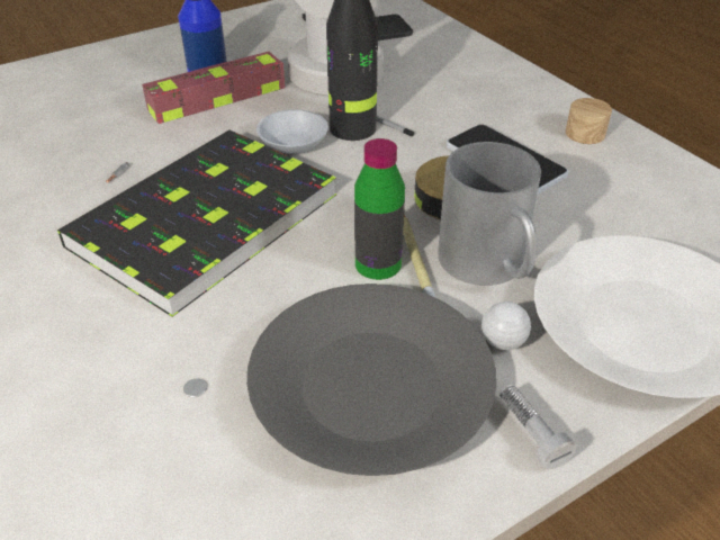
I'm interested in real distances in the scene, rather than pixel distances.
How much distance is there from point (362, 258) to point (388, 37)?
54.3 cm

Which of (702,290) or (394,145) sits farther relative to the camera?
(702,290)

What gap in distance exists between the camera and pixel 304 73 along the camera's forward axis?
999 millimetres

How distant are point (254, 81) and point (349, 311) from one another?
44.6 centimetres

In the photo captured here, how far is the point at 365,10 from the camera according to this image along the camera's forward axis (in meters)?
0.829

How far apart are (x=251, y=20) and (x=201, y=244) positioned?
23.35 inches

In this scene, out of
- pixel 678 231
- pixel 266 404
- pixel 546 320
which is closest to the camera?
pixel 266 404

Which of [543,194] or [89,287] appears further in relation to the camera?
[543,194]

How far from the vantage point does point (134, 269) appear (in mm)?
710

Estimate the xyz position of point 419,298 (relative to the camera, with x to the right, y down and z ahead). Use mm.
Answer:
(54, 26, 682)

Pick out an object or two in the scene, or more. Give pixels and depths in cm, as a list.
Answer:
- plate (636, 313): 69.3 cm
- pen (416, 259): 74.2 cm
- bowl (293, 131): 93.4 cm
- cylinder (587, 120): 89.8 cm

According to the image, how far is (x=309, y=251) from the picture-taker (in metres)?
0.767

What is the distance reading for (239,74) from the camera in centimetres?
97.6

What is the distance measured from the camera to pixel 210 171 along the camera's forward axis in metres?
0.833

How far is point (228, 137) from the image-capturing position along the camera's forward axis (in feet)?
2.909

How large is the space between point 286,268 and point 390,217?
0.422 ft

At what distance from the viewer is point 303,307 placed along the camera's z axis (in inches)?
26.54

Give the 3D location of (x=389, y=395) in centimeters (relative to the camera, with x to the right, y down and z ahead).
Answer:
(2.5, 10.5, 62.1)
